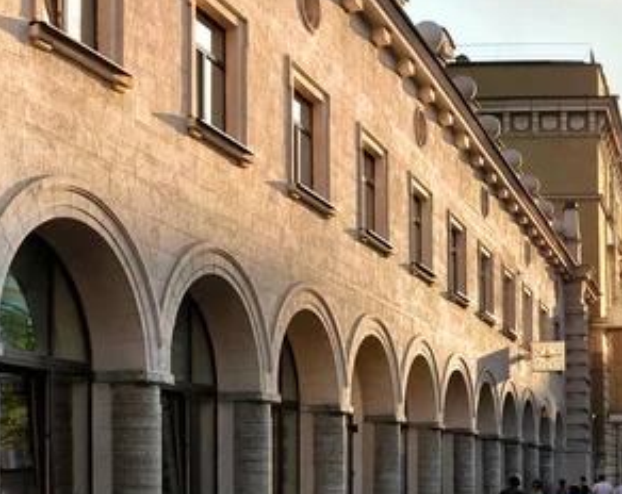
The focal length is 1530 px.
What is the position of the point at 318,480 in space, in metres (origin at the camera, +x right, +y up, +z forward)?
(0.11, -3.51, 23.03)

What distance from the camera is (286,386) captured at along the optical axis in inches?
911

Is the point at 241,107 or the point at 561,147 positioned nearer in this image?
the point at 241,107

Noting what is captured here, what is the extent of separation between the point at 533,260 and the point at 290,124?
27630 mm

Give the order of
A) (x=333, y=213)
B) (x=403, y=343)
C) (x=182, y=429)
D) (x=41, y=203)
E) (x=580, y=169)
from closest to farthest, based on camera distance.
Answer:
1. (x=41, y=203)
2. (x=182, y=429)
3. (x=333, y=213)
4. (x=403, y=343)
5. (x=580, y=169)

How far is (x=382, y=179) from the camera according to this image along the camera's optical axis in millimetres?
26928

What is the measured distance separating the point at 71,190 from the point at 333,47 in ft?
33.9

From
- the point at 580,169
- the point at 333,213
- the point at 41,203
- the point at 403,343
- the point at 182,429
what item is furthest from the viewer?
the point at 580,169

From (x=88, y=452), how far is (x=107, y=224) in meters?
2.54

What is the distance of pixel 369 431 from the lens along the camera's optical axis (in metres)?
27.3

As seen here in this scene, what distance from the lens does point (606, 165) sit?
6477 centimetres

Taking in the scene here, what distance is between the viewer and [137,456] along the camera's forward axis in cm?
1571

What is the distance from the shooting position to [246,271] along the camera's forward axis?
758 inches

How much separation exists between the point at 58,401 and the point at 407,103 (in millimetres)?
14990

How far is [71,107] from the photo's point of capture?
14445 mm

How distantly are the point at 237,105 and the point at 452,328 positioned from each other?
47.8 ft

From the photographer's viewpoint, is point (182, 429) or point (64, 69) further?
point (182, 429)

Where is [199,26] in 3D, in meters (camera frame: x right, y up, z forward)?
(-1.37, 2.69, 18.66)

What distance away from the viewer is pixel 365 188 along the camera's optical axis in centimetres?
2620

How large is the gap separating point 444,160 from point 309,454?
425 inches

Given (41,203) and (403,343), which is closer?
(41,203)

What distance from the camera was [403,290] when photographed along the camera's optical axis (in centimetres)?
2822

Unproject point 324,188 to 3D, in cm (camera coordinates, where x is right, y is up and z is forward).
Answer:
(21, 89, 2318)
